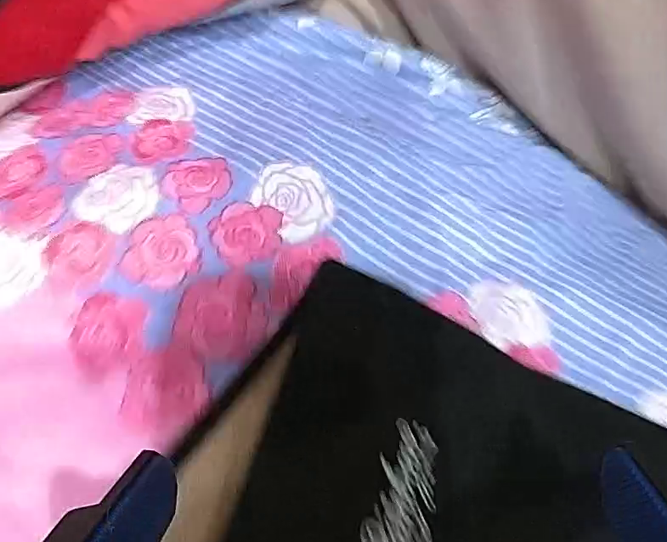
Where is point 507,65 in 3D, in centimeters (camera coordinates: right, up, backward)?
(8.3, 10.1, -23.3)

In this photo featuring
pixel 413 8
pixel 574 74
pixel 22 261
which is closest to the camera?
pixel 22 261

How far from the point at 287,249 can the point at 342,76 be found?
92 millimetres

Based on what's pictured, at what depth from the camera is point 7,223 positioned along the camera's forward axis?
5.51 inches

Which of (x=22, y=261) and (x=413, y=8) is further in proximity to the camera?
(x=413, y=8)

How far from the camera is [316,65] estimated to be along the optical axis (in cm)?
22.1

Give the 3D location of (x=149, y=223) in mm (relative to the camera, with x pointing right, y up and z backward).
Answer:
(-59, 16, -162)

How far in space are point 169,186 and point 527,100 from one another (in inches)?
6.57

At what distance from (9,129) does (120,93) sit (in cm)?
4.8

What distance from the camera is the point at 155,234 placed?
16.0 cm

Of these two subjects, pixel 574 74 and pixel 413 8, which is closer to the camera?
pixel 574 74

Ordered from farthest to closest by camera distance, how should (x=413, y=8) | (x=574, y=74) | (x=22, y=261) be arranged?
(x=413, y=8) → (x=574, y=74) → (x=22, y=261)

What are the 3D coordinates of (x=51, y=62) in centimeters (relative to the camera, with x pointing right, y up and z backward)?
(-12.3, 9.0, -19.1)

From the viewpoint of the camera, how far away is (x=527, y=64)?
0.229 meters

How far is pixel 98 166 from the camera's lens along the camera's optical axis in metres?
0.168

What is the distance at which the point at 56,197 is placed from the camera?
153 mm

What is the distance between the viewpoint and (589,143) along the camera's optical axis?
0.742 feet

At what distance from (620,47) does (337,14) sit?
0.140 metres

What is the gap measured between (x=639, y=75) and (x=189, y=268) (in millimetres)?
210

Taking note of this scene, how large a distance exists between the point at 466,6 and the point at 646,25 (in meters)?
0.095

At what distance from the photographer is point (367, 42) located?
232mm

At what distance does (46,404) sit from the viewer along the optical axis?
12.0 centimetres
